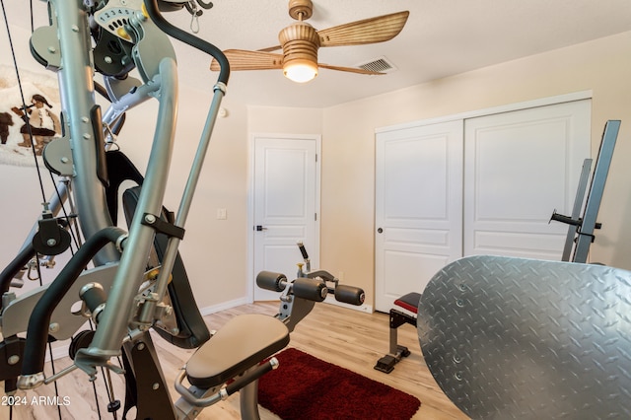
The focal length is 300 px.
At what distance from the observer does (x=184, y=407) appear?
879 mm

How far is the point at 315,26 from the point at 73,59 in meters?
1.81

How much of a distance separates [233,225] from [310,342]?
1.70m

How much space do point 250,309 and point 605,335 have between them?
3470mm

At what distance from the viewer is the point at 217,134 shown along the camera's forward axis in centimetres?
347

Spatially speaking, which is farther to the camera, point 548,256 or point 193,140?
point 193,140

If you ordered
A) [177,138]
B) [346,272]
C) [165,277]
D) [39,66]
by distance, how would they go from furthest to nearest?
[346,272], [177,138], [39,66], [165,277]

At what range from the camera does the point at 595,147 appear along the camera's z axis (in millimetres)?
2287

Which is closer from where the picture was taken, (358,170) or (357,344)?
(357,344)

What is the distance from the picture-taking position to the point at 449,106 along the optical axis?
2957mm

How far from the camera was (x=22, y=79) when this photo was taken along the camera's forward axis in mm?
2176

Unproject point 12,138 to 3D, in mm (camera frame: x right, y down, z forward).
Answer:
(-2180, -514, 2135)

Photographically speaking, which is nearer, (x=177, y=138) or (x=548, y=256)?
(x=548, y=256)

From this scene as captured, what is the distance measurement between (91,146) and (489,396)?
0.95 metres

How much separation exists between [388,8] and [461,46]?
0.84m

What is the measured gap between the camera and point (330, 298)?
3596 mm

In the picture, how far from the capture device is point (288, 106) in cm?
379

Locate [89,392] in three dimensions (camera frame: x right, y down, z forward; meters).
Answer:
(-1.41, 1.14, 1.85)

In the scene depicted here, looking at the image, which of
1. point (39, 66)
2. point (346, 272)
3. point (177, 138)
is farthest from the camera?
point (346, 272)

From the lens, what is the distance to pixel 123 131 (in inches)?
105

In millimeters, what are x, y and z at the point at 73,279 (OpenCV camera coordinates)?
(-452, 130, 555)

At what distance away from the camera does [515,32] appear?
221 centimetres

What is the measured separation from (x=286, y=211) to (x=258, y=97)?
141 centimetres
